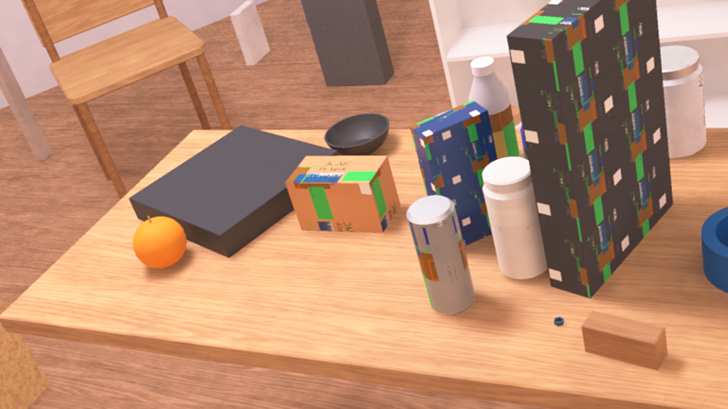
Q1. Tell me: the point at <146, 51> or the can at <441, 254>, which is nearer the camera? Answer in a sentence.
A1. I'd say the can at <441, 254>.

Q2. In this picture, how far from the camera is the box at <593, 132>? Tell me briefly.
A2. Maybe 0.94 m.

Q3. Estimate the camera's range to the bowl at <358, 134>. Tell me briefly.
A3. About 1.45 m from the camera.

